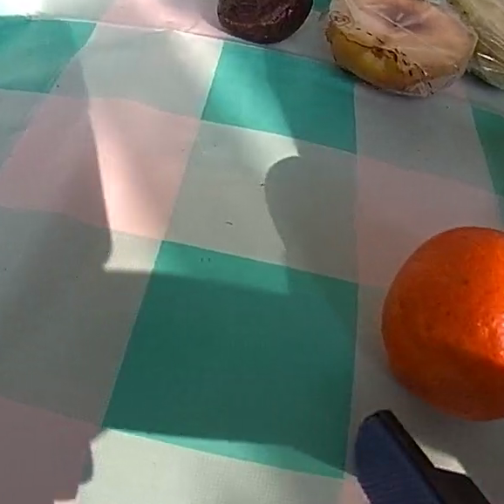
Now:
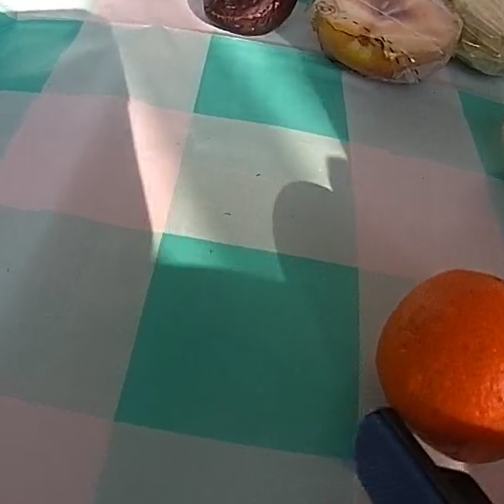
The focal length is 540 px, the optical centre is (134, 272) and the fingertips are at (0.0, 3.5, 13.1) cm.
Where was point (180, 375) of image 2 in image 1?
[173, 387]
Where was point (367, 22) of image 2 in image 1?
[381, 33]
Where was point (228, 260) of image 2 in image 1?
[227, 270]
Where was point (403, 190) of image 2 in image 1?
[409, 202]
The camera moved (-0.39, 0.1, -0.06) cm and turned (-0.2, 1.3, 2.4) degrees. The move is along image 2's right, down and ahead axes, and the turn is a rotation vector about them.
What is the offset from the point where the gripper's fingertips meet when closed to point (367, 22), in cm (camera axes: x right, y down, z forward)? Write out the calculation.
Same point in image 1: (381, 33)
Lens distortion: large, but it mostly cancels out here
Without the rotation = (381, 33) rotated by (0.2, -1.3, -2.4) degrees = (357, 23)
Disparity in x = 357 − 367 = -10 px
Pixels from centre = 357 − 134 = 223 px
Depth = (focal length × move right − pixels from centre × move ahead) / disparity = (540 × (-0.39) − 223 × (-0.06)) / (-10) = (-210.6 − (-13.38)) / (-10) = -197.22 / (-10) = 19.7 cm
Right of the camera ≈ 9.9 cm
Down from the camera ≈ -10.6 cm
From the fingertips = (right, down, depth) − fingertips = (9.9, -10.6, 19.7) − (0.0, 3.5, 13.1) = (9.9, -14.1, 6.6) cm
Between the fingers? no
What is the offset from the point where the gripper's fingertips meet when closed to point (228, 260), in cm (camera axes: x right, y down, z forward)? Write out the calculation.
Same point in image 1: (227, 270)
Lens distortion: small
Without the rotation = (227, 270) rotated by (0.2, -1.3, -2.4) degrees = (214, 265)
Disparity in x = 214 − 228 = -14 px
Pixels from centre = 214 − 134 = 80 px
Depth = (focal length × move right − pixels from centre × move ahead) / disparity = (540 × (-0.39) − 80 × (-0.06)) / (-14) = (-210.6 − (-4.8)) / (-14) = -205.8 / (-14) = 14.7 cm
Right of the camera = (x − centre x) × depth / focal length = (228 − 134) × 14.7 / 540 = 2.6 cm
Down from the camera = (y − centre y) × depth / focal length = (260 − 272) × 14.7 / 540 = -0.3 cm
From the fingertips = (right, down, depth) − fingertips = (2.6, -0.3, 14.7) − (0.0, 3.5, 13.1) = (2.6, -3.8, 1.6) cm
Between the fingers? no
